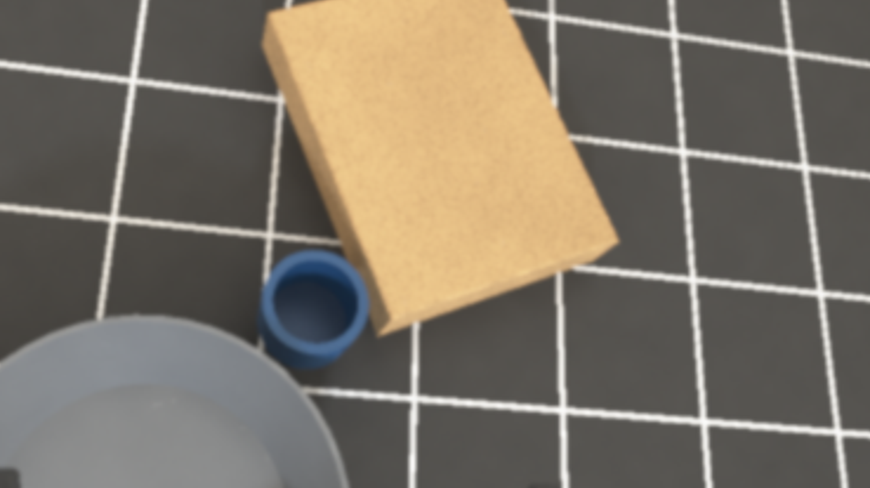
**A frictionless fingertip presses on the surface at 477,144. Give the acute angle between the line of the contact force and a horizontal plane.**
90 degrees

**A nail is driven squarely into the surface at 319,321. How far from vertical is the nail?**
0 degrees

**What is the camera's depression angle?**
65 degrees

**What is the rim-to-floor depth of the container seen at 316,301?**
24 mm

